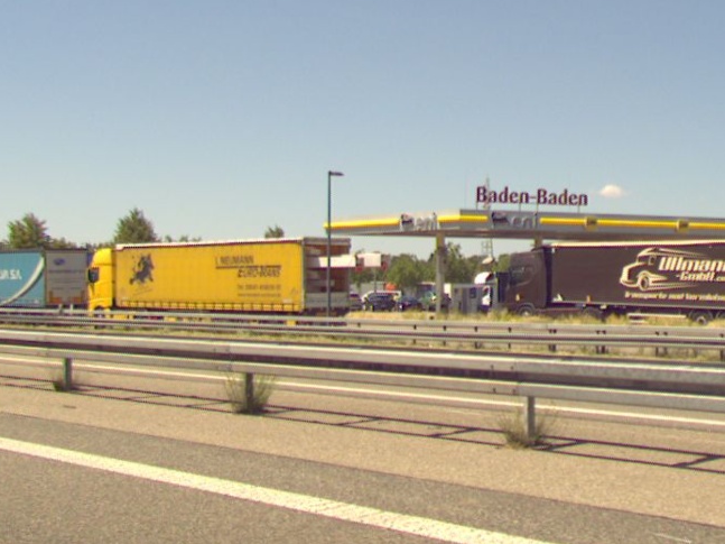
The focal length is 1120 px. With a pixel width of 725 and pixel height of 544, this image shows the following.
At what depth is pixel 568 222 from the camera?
58799 mm

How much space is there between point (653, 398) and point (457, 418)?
3.89m

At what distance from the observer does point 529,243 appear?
6779cm

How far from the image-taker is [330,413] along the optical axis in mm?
12579

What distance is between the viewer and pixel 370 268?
45056 millimetres

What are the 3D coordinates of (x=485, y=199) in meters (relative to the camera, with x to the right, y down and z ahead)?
(6.53, -3.69, 58.10)

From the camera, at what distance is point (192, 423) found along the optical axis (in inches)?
463

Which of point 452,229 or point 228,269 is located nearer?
point 228,269

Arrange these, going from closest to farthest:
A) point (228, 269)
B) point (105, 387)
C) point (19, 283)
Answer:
point (105, 387), point (228, 269), point (19, 283)

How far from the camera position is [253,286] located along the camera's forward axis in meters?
47.4

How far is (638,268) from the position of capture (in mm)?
48731

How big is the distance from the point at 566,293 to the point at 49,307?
27780 millimetres

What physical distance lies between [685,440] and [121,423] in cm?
566

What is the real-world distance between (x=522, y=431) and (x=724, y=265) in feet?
123

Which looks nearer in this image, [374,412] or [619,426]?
[619,426]

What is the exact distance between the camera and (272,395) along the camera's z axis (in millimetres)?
15067

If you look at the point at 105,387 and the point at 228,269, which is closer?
the point at 105,387

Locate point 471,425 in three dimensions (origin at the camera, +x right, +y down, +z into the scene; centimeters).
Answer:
(111, 151, 1126)

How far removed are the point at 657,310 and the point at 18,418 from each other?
128 ft

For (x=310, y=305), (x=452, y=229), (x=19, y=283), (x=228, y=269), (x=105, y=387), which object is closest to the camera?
(x=105, y=387)

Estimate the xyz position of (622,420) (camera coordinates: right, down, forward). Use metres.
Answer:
(2.82, 1.56, 11.89)

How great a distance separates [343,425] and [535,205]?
159 ft

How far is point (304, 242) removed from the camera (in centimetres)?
4523
